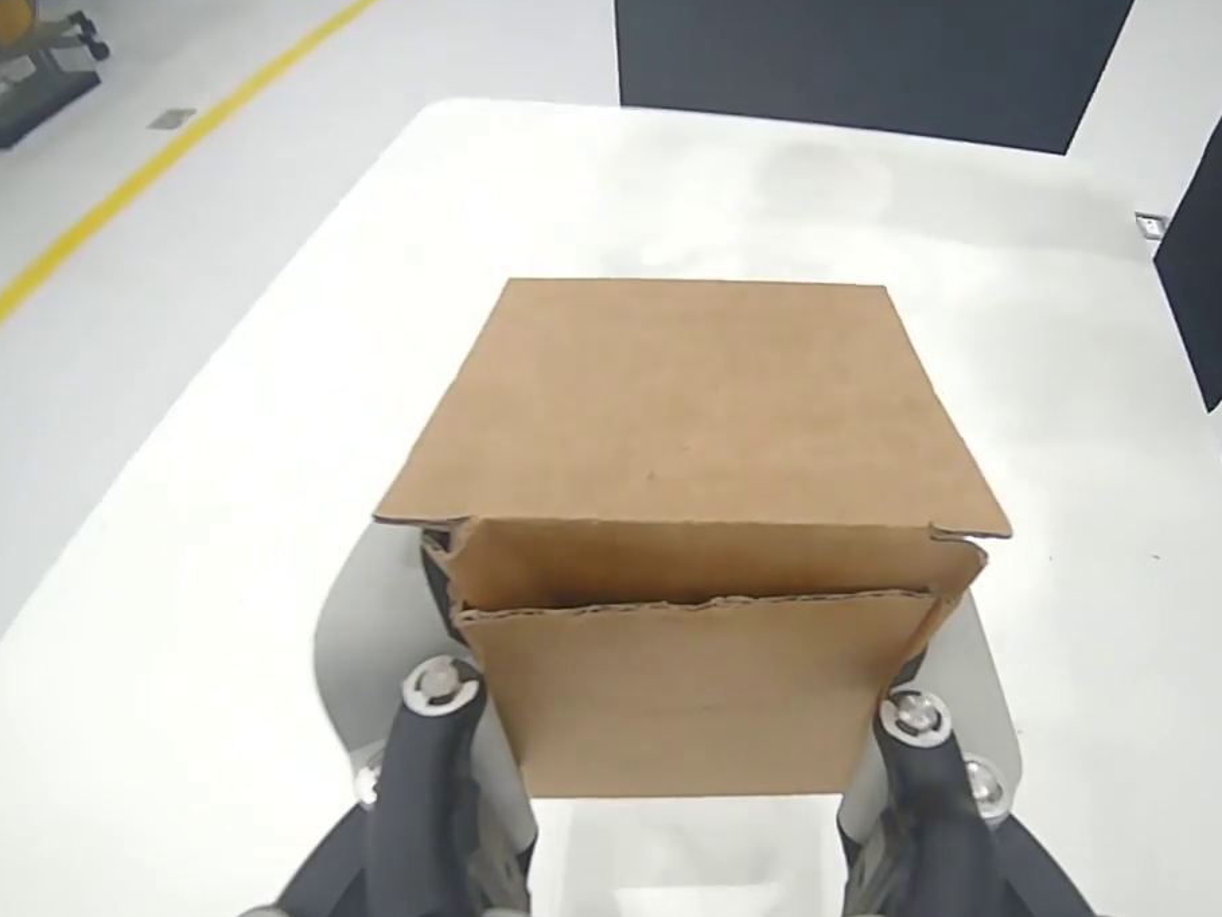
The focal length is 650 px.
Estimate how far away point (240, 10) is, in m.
2.40
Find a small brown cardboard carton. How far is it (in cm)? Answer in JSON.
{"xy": [696, 513], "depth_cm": 8.3}
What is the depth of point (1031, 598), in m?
0.30
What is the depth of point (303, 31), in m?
2.25
